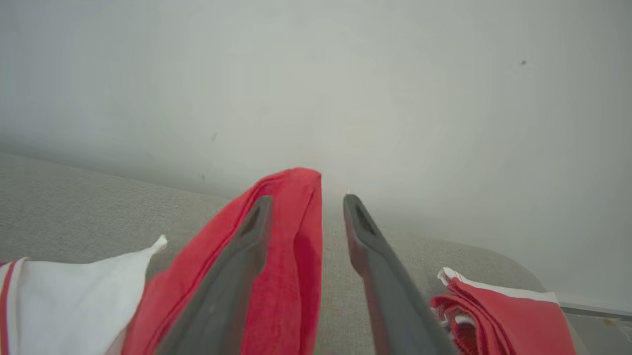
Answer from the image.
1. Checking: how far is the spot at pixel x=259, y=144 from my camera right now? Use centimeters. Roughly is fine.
approx. 38cm
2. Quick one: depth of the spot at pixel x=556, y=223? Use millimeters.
approx. 426mm
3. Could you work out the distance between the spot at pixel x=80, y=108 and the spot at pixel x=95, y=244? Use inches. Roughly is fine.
approx. 12in
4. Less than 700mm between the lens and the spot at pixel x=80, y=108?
yep
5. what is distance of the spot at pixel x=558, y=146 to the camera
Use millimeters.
approx. 336mm
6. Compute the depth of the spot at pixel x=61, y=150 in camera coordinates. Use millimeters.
approx. 419mm
